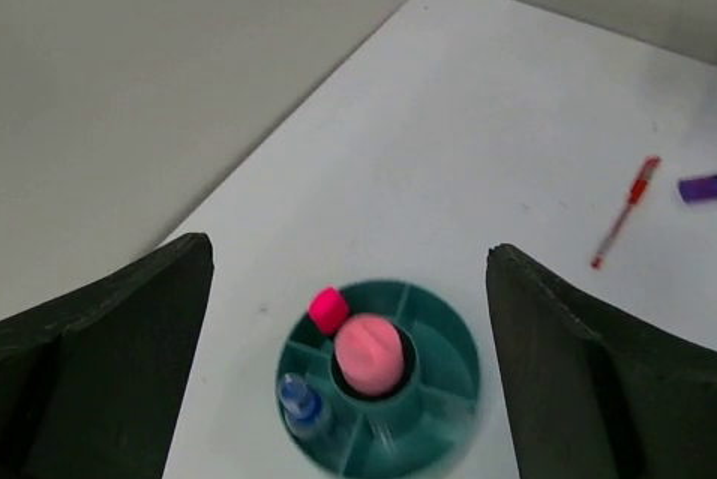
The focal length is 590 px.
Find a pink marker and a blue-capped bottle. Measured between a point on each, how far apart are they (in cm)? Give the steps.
Pink marker: at (372, 355), depth ≈ 36.3 cm
Blue-capped bottle: at (297, 398), depth ≈ 36.3 cm
Offset across the image ≈ 5.4 cm
Depth offset = 36.3 - 36.3 = 0.0 cm
Total distance = √(offset across the image² + depth offset²) = √(5.4² + 0.0²) = 5.4 cm
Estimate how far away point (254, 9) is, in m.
0.587
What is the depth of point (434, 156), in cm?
64.8
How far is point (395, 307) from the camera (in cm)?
46.7
